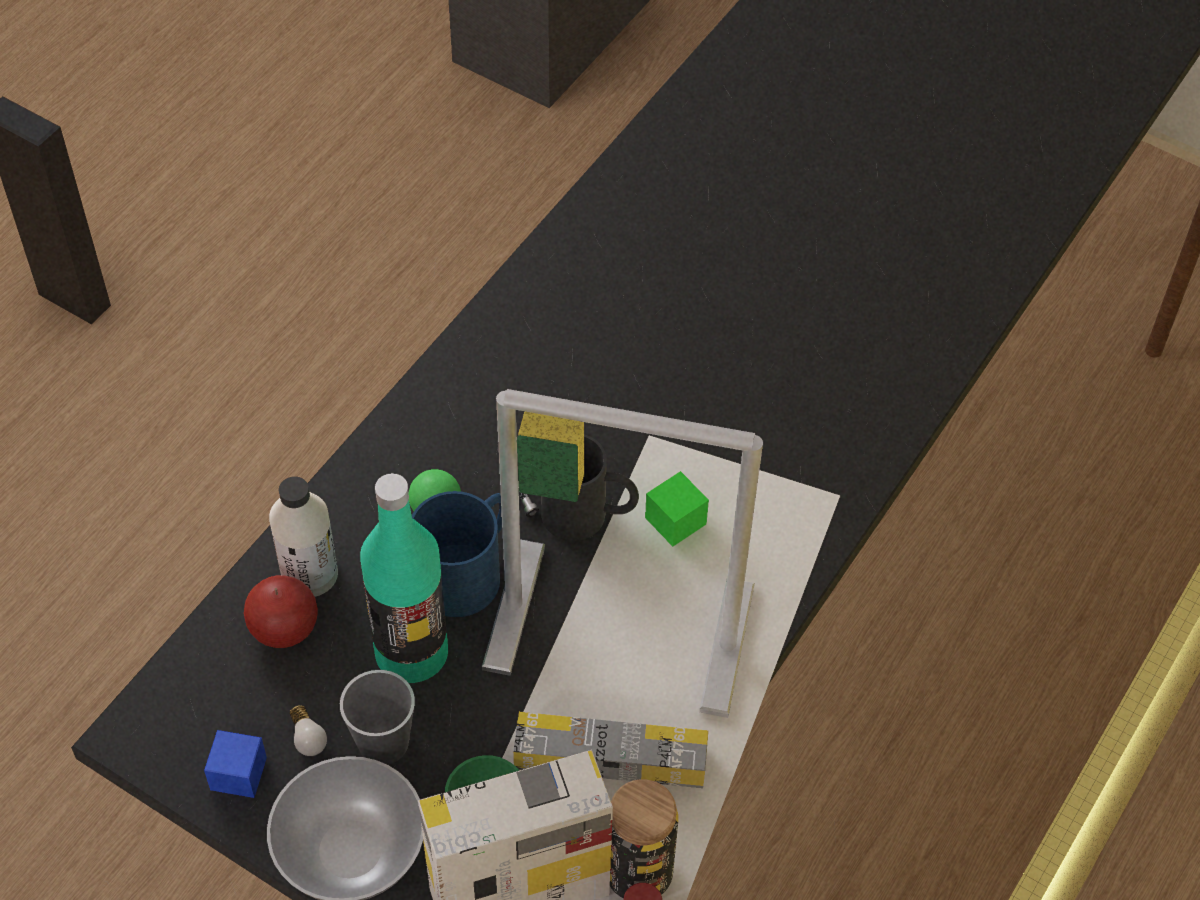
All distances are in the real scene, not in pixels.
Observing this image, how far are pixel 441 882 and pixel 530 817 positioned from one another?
4.02 inches

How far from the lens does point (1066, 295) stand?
3441 mm

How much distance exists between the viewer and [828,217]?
8.195 feet

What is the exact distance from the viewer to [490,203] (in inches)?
139.51

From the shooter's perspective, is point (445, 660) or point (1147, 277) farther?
point (1147, 277)

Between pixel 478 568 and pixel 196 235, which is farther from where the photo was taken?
pixel 196 235

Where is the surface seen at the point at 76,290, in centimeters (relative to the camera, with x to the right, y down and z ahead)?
(-84.1, -25.6, 331.2)

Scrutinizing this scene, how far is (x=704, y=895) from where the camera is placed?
281.4cm

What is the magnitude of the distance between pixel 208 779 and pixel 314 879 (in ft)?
0.487

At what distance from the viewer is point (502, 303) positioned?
7.917ft

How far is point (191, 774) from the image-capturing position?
6.745 feet

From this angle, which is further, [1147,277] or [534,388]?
[1147,277]

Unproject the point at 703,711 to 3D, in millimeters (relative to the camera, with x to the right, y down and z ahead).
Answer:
(105, 266, 2098)

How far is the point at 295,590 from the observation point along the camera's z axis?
2105mm

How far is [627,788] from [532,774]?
0.102 metres

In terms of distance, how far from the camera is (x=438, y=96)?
369.1cm

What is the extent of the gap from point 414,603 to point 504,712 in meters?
0.178
